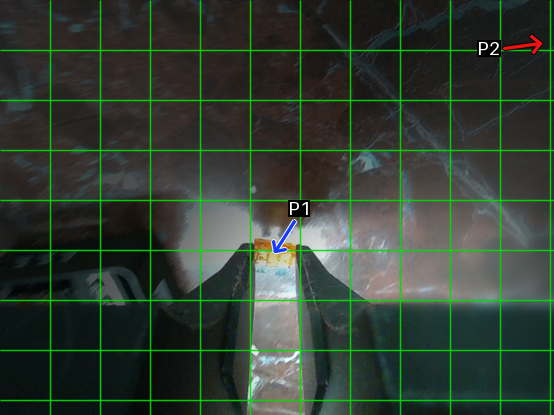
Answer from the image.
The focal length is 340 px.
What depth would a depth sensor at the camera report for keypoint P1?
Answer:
14.0 centimetres
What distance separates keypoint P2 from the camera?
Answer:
12.2 centimetres
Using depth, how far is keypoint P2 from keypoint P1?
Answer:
12.5 centimetres
